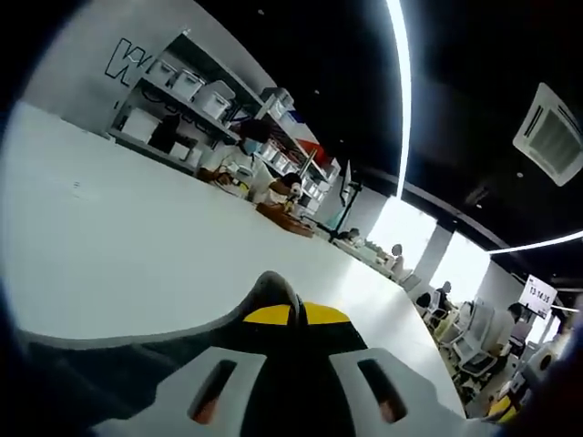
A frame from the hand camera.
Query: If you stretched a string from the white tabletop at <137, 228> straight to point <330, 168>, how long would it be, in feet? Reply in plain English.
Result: Taking depth into account, the white tabletop at <137, 228> and point <330, 168> are 16.3 feet apart.
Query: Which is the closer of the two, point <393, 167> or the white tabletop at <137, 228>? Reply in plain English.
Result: Between the white tabletop at <137, 228> and point <393, 167>, the nearer to the camera turns out to be the white tabletop at <137, 228>.
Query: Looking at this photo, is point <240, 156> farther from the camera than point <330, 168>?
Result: No.
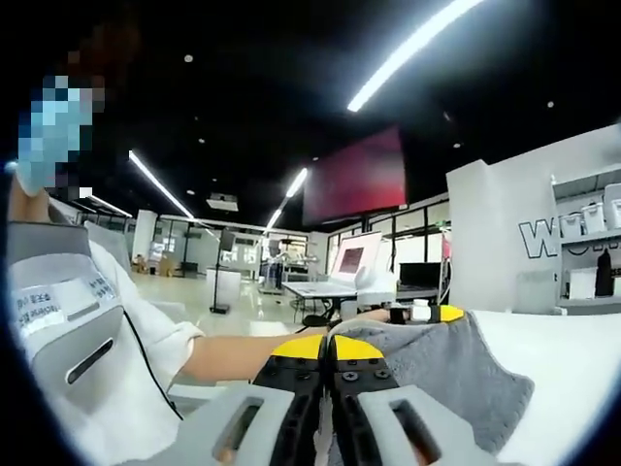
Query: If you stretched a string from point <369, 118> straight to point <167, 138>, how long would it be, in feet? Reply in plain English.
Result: Taking depth into account, point <369, 118> and point <167, 138> are 10.0 feet apart.
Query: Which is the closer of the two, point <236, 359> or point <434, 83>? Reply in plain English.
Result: Between point <434, 83> and point <236, 359>, the nearer to the camera turns out to be point <236, 359>.
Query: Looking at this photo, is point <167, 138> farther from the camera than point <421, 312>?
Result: Yes.
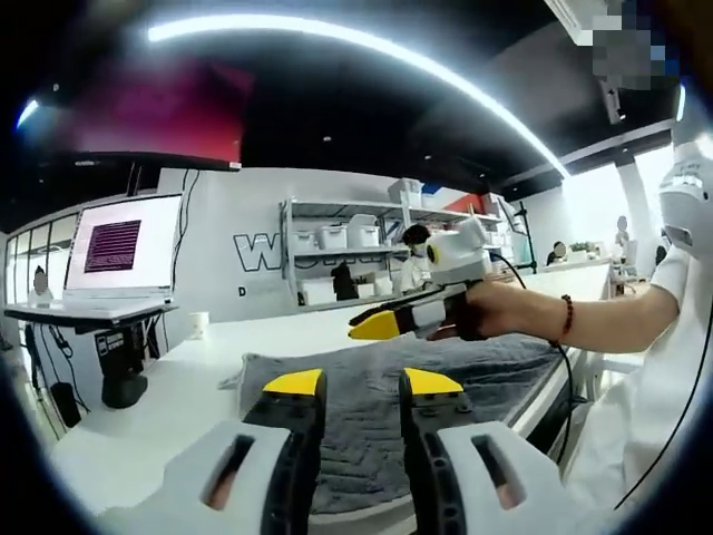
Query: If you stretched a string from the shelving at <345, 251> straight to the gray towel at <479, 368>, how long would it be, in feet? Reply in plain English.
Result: Taking depth into account, the shelving at <345, 251> and the gray towel at <479, 368> are 7.6 feet apart.
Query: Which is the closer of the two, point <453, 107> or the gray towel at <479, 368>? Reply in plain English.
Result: Between the gray towel at <479, 368> and point <453, 107>, the nearer to the camera turns out to be the gray towel at <479, 368>.
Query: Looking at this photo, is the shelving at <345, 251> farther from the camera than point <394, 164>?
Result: No.
